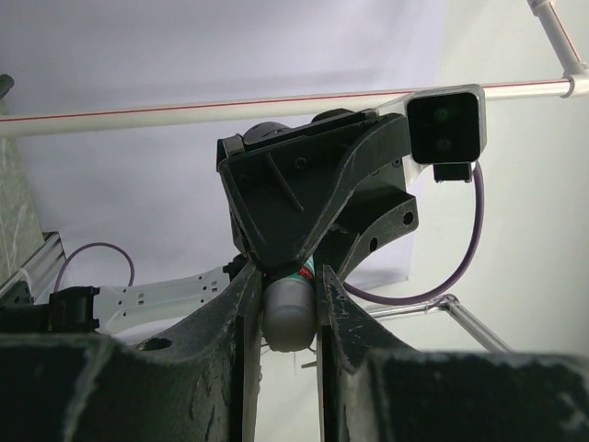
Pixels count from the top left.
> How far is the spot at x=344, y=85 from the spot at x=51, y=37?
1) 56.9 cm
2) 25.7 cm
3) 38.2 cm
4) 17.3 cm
1)
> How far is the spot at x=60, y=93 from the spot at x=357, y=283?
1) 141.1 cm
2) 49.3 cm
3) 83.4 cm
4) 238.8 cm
3)
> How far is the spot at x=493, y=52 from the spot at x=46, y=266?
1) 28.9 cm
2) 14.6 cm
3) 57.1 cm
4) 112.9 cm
4)
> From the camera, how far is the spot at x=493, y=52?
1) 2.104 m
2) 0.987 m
2)
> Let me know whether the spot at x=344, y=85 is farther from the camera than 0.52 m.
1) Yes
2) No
1)
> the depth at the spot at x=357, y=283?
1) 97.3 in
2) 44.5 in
2)
